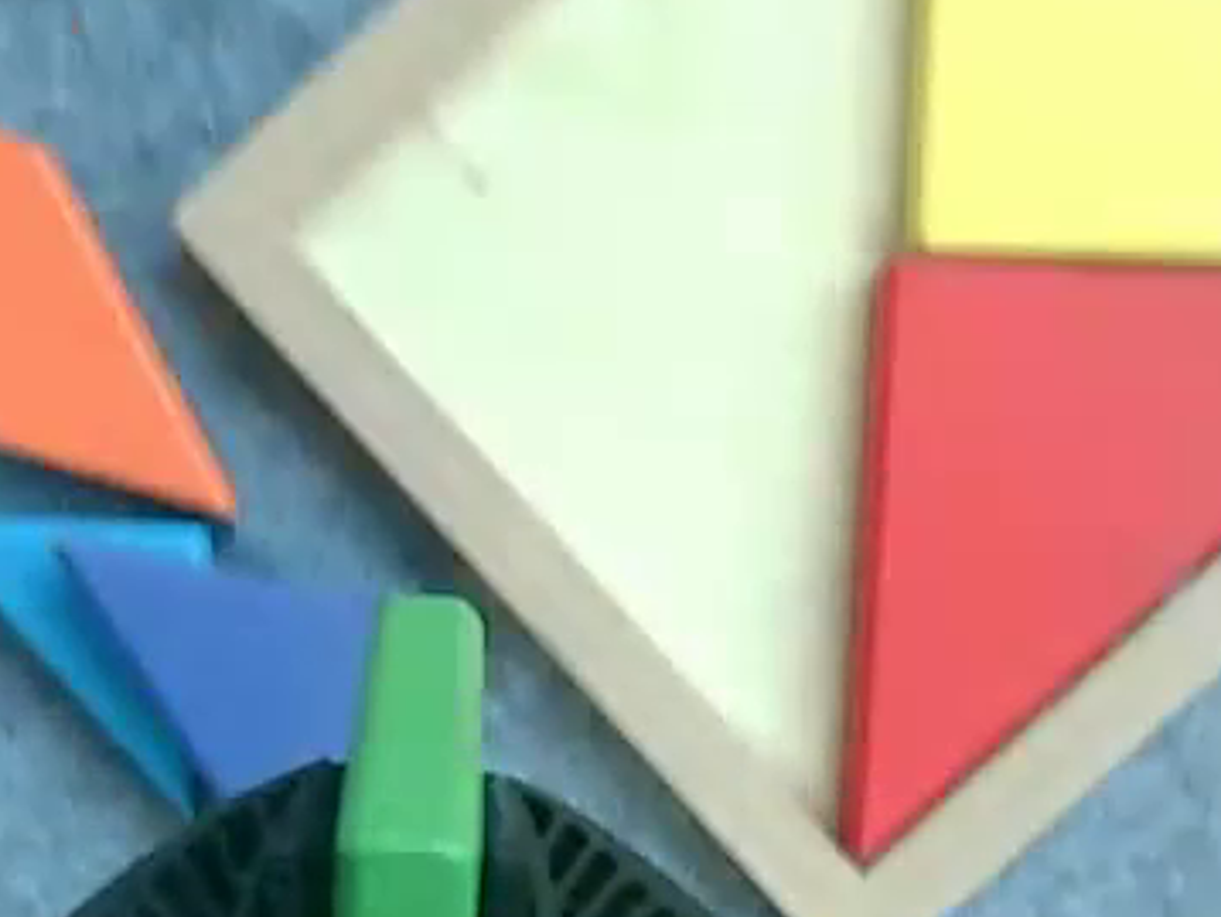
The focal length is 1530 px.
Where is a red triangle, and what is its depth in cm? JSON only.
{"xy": [1086, 424], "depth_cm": 17.5}
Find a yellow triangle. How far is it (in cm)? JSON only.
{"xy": [1130, 90], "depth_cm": 17.4}
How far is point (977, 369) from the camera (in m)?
0.175
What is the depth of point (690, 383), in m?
0.185
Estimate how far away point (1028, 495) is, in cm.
17.5
